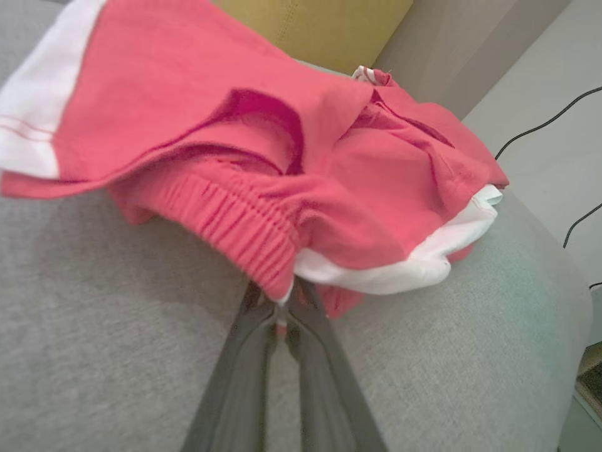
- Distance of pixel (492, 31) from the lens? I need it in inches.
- 23.3 in
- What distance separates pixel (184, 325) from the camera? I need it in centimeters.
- 10.8 cm
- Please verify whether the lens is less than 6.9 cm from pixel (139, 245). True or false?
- False
